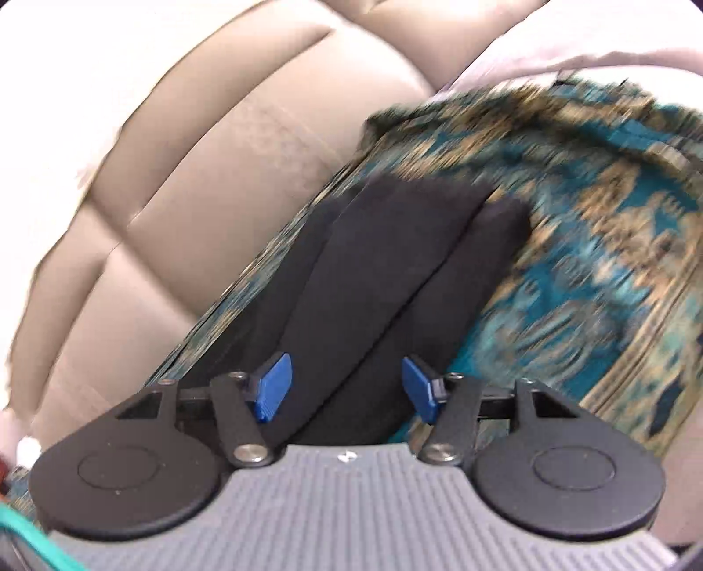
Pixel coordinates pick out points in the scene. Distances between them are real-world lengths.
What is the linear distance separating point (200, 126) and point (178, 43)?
0.716ft

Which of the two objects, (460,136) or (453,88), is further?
(453,88)

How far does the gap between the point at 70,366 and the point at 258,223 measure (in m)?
0.51

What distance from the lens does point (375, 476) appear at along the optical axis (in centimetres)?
5.0

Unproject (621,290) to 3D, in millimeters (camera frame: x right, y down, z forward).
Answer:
(130, 5, 115)

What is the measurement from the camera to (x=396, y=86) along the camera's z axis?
0.56 meters

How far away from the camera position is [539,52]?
0.38m

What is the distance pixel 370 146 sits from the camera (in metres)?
0.48

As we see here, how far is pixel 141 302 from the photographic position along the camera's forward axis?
1.688 feet

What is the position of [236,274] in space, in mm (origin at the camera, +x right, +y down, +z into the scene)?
(-188, -9, 537)

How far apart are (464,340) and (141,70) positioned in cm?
73.2

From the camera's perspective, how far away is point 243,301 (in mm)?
407

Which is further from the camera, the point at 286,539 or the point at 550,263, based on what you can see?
the point at 550,263

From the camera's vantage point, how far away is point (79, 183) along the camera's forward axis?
0.49m

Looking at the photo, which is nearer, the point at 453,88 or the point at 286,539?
the point at 286,539

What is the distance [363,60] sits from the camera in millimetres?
538

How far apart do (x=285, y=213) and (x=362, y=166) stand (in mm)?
155

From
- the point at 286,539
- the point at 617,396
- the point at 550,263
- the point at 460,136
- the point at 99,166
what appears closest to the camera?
the point at 286,539

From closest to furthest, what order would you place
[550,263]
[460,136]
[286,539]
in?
[286,539]
[550,263]
[460,136]

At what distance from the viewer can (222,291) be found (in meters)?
0.54

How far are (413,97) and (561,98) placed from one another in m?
0.45

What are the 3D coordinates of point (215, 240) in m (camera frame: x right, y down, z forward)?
(-0.221, -0.067, 0.520)

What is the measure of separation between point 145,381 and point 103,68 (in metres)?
0.67
